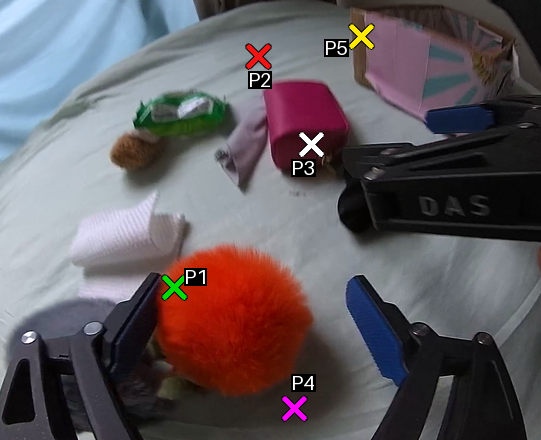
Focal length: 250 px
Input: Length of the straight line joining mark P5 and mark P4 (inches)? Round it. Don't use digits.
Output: Thirteen inches.
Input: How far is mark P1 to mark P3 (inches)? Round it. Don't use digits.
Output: Six inches.
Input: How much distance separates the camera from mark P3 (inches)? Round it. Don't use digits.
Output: Seven inches.
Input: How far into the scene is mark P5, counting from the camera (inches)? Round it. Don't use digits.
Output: Eight inches.
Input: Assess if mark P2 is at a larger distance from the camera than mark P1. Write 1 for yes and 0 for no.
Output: 1
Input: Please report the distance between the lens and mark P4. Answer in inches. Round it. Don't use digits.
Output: Four inches.
